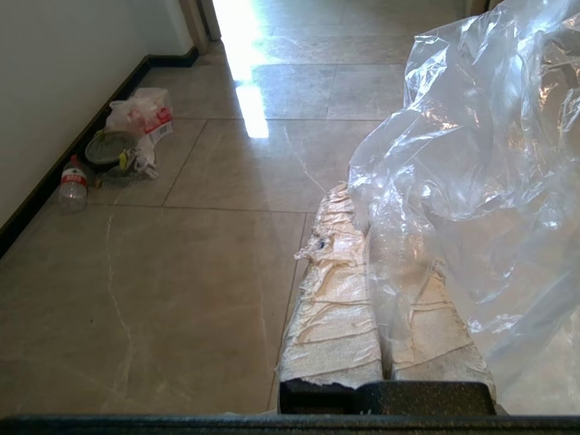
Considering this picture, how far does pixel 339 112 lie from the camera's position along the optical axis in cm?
129.4

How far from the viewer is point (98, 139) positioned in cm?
121.5

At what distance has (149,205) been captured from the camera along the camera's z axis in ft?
3.652

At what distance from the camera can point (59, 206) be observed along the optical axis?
1165 mm

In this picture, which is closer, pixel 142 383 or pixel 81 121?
pixel 142 383

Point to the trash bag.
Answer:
[509,157]

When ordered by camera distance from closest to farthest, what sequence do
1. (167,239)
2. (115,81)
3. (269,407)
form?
(269,407) < (167,239) < (115,81)

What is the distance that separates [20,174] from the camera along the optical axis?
3.658 feet

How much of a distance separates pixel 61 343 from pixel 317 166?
740 mm

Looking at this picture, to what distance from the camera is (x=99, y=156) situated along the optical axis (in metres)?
1.159

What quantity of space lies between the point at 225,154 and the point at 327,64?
60.7cm

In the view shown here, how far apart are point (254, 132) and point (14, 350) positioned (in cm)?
82.4

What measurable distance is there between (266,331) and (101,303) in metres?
0.388

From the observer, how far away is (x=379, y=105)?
1.293m

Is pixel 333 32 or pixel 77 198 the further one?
pixel 333 32

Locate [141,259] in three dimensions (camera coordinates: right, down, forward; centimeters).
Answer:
(-35.6, 10.2, 99.0)

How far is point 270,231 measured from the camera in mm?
990

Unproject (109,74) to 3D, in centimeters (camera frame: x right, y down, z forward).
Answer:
(-62.6, -50.0, 143.6)
